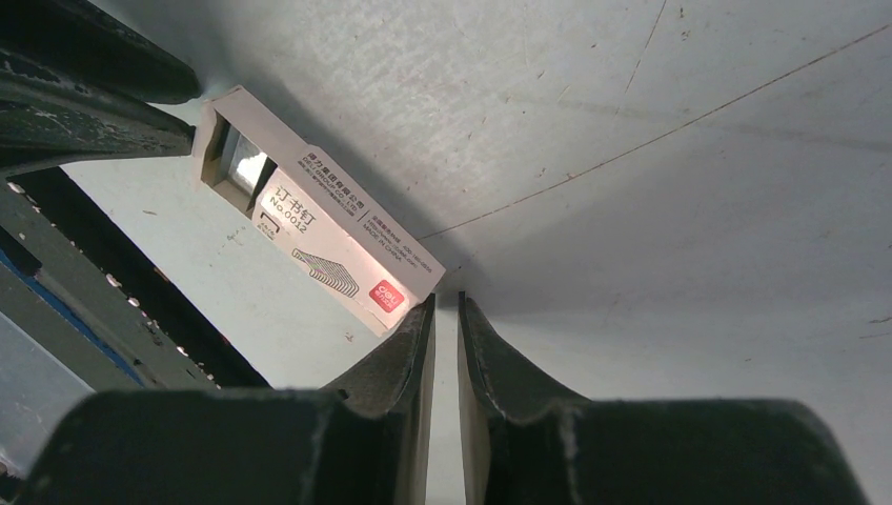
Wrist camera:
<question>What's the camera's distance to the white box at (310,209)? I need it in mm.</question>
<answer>124 millimetres</answer>
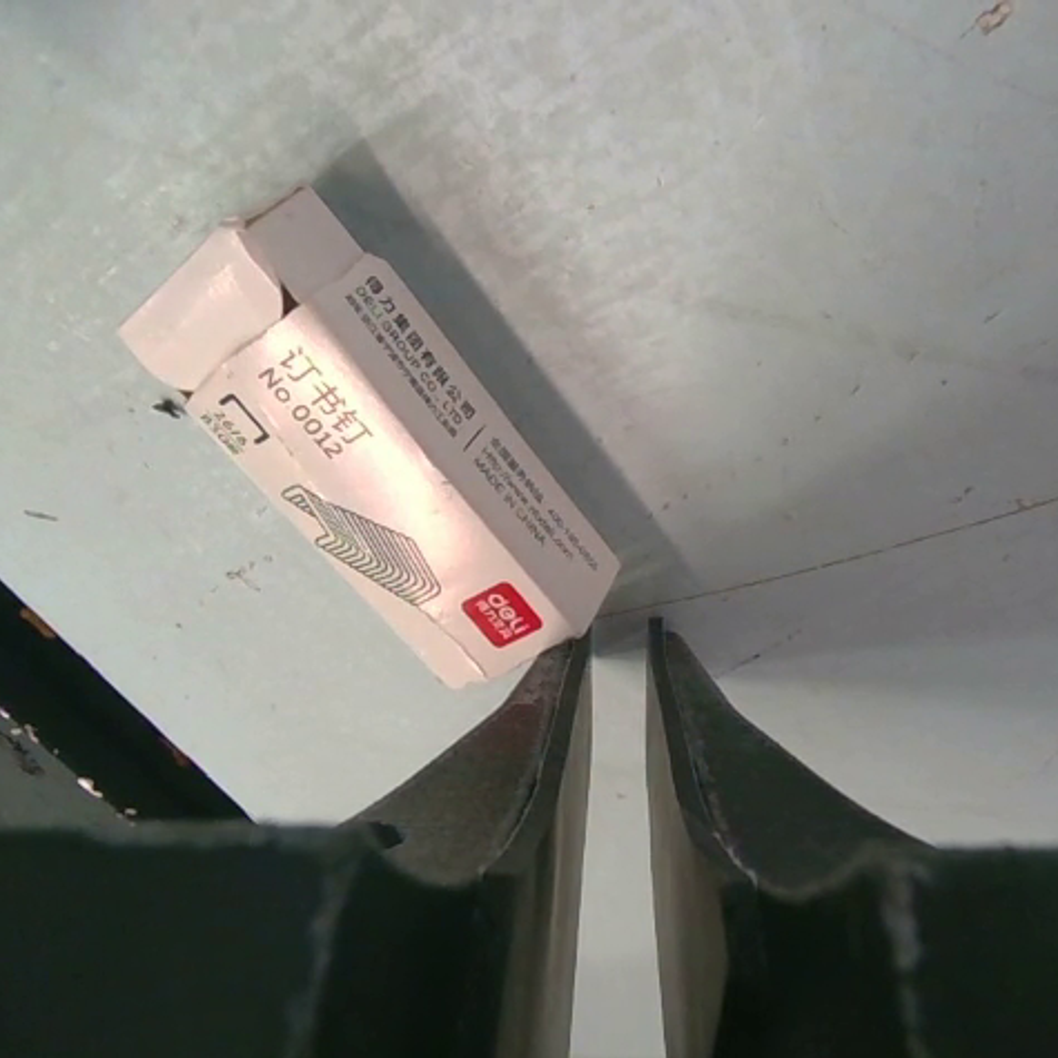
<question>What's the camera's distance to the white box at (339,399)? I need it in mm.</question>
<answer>113 millimetres</answer>
